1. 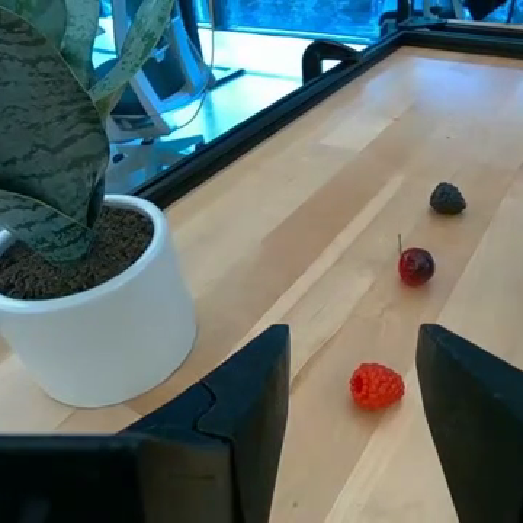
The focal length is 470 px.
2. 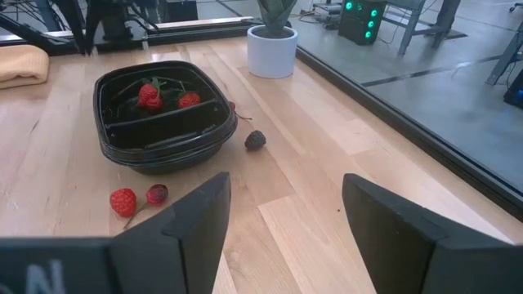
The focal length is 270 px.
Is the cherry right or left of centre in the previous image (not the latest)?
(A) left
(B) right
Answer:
B
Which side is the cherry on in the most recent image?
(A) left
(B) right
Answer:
A
